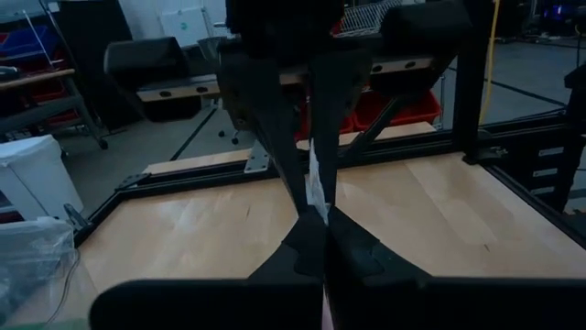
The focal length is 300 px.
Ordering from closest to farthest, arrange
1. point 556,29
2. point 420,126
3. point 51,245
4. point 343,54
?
point 343,54
point 51,245
point 420,126
point 556,29

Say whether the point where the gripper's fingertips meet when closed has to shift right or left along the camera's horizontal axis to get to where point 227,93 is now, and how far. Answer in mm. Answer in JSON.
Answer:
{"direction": "left", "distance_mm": 45}

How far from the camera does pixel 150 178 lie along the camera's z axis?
2.246ft

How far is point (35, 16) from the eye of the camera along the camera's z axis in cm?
357.5

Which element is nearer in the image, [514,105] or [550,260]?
[550,260]

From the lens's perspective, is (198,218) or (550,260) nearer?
(550,260)

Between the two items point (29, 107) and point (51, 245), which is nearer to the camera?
point (51, 245)

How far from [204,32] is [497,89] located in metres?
3.88

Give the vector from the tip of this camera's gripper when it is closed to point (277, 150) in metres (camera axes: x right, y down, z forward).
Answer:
(-0.018, -0.027, 0.035)

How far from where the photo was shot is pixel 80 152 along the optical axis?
11.909 ft

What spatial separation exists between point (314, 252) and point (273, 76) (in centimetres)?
10.1

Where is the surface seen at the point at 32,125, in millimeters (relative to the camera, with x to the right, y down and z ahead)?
(-2804, -455, 3133)

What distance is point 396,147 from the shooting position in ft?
2.06

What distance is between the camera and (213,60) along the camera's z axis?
0.16 metres

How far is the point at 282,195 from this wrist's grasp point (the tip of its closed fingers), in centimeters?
44.4

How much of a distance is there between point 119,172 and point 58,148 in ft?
2.35

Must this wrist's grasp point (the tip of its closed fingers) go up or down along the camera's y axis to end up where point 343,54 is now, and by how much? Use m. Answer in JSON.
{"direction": "up", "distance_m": 0.076}

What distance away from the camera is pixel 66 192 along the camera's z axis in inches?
88.42

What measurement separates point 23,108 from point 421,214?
13.501 feet

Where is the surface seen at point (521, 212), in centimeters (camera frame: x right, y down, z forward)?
(31.3, 6.1, 40.5)

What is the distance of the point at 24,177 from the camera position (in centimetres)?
200.8

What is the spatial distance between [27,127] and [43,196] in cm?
153.5

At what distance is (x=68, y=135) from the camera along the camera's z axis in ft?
13.93

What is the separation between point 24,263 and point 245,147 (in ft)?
8.49

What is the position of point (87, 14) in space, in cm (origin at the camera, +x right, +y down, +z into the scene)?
(-258.5, -191.1, 365.2)

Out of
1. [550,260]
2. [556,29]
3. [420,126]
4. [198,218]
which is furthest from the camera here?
[556,29]

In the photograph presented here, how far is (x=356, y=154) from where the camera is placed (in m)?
0.60
